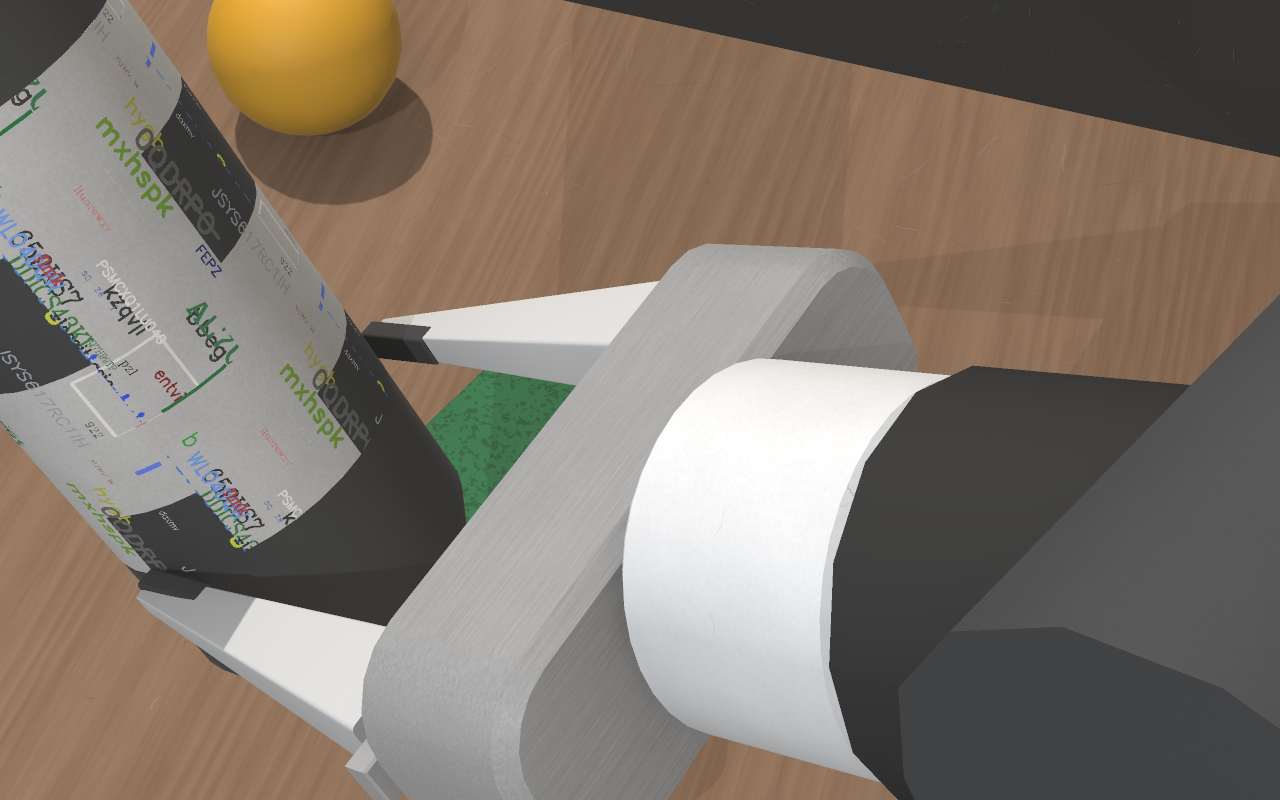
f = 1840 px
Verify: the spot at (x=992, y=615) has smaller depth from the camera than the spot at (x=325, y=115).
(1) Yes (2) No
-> 1
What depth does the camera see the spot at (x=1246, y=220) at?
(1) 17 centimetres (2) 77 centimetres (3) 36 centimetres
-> 2
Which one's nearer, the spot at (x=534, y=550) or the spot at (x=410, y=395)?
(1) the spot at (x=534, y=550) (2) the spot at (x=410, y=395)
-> 1
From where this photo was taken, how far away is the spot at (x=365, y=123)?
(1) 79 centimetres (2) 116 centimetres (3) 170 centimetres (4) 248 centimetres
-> 1
